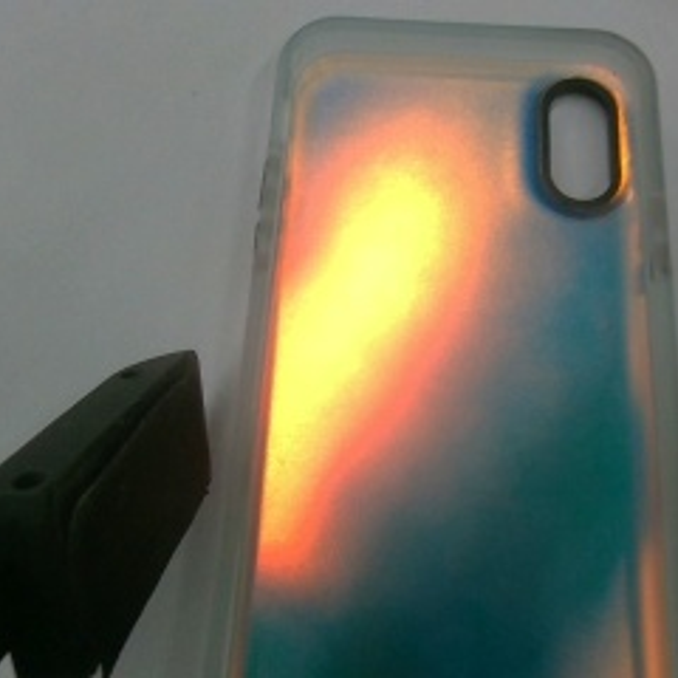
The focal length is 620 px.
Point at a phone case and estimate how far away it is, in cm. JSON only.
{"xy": [459, 368], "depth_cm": 11.3}
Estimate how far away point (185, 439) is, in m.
0.082
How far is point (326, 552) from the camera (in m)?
0.093
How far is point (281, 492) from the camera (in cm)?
9.2
